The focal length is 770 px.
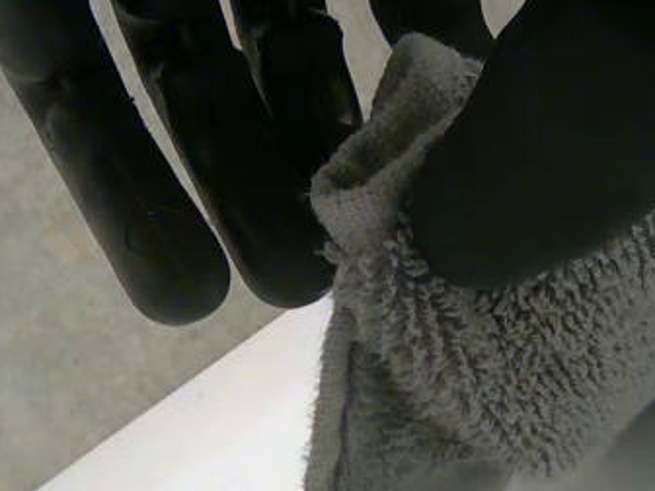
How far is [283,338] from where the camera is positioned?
23.78 inches

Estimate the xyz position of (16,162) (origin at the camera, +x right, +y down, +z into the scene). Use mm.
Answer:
(-231, -61, 595)

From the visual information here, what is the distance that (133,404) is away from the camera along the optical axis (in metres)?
0.640

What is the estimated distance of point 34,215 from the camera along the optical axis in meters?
0.603

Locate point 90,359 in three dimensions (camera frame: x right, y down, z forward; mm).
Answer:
(-191, 93, 628)

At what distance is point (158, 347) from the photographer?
640 millimetres

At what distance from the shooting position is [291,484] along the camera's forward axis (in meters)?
0.398

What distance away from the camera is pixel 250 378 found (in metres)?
0.570

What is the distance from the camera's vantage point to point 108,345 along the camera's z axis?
2.066 feet

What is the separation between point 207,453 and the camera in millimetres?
497

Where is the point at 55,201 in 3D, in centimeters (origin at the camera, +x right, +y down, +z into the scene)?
(-20.7, -3.2, 60.4)

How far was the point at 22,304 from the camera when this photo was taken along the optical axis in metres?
0.610
